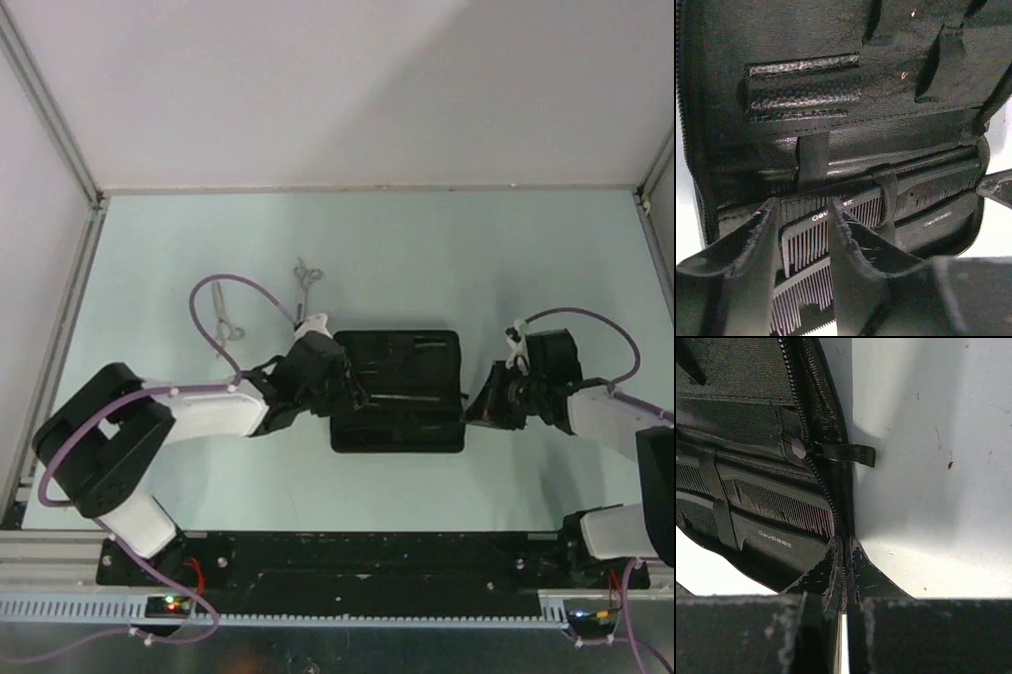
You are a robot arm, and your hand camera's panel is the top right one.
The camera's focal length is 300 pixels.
distance from fingertips to the elastic strap located at (887,200):
6 cm.
the black comb located at (926,194) sideways correction:
Right by 9 cm.
the black comb located at (926,194) observed depth:
21 cm.
